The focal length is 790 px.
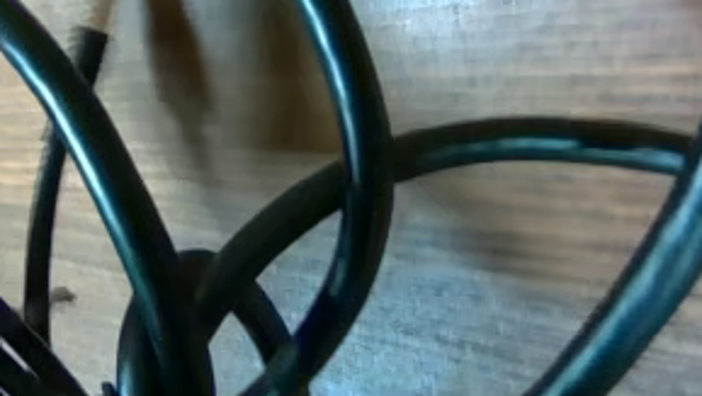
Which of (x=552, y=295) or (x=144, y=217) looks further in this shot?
(x=552, y=295)

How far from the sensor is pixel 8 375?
0.141 metres

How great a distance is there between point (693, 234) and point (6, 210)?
21.0 cm

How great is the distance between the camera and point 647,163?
12.6 centimetres

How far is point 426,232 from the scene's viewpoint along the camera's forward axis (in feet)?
0.509

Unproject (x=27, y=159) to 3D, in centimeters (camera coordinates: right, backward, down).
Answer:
(-9.8, -22.6, -1.1)

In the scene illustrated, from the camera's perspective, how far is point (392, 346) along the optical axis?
0.554ft

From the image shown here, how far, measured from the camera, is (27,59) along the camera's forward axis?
0.296ft

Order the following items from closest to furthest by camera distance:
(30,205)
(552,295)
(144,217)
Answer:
(144,217) < (552,295) < (30,205)

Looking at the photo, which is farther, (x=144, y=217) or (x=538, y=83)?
(x=538, y=83)

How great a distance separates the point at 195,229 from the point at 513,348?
79 millimetres

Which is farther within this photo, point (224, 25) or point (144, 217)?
point (224, 25)

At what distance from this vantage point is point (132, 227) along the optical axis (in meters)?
0.086

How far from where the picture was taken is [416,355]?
0.166 meters

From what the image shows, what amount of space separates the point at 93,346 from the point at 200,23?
11.7 centimetres

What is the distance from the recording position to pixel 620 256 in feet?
0.448

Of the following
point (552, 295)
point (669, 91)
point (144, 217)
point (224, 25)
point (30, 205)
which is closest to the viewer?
point (144, 217)

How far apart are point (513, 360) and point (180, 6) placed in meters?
0.099

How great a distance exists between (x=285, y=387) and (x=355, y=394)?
2.60 inches

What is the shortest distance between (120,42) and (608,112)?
113 mm

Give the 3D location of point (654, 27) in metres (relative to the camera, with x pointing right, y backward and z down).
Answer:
(0.042, -0.122, -0.024)

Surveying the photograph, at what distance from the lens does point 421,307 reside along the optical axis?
0.530 ft

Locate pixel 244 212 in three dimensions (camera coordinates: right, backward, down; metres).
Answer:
(-0.025, -0.181, 0.003)
